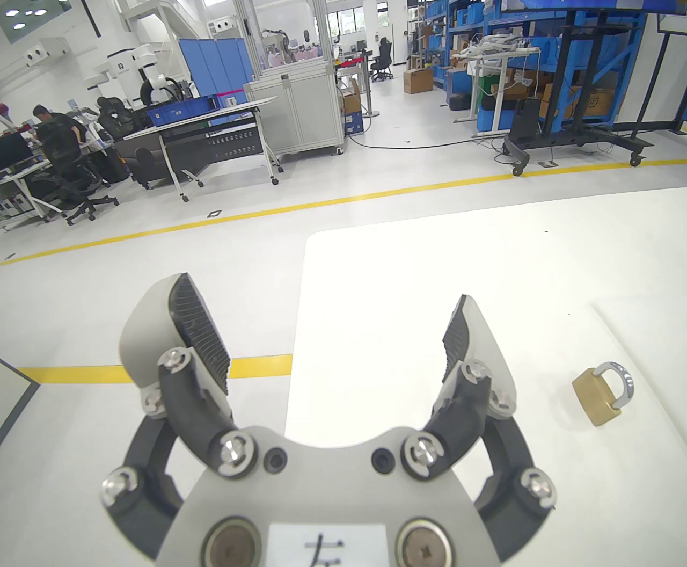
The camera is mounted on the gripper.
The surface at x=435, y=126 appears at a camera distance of 3.19 m.
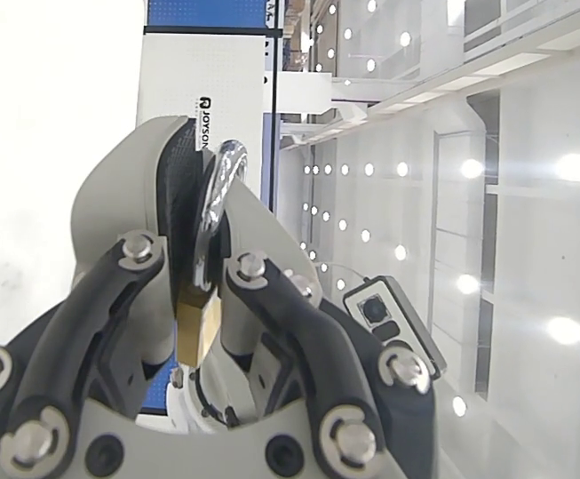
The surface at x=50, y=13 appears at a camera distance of 0.30 m.
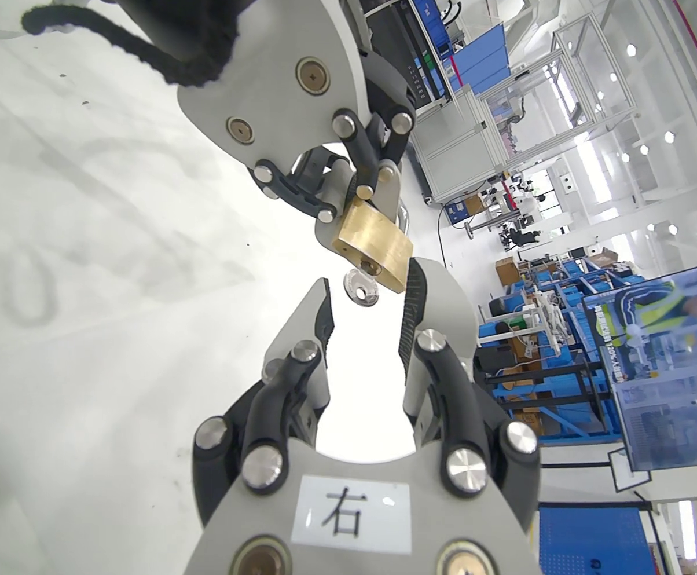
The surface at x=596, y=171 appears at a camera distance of 5.09 m.
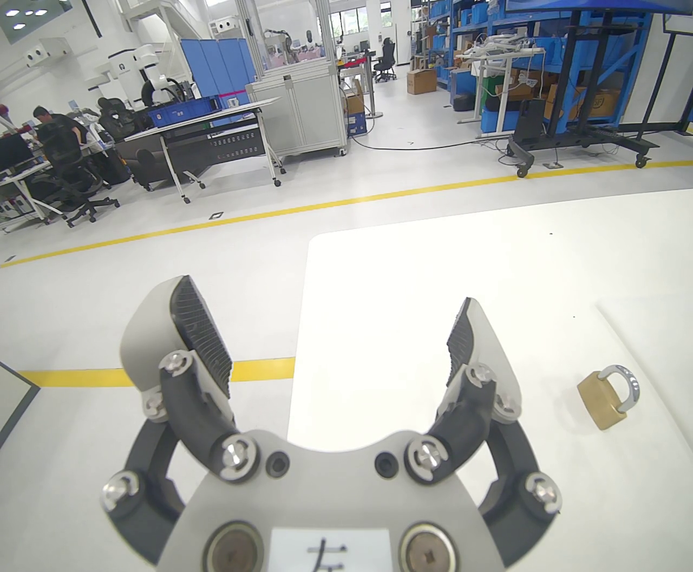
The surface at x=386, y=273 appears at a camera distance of 0.41 m.
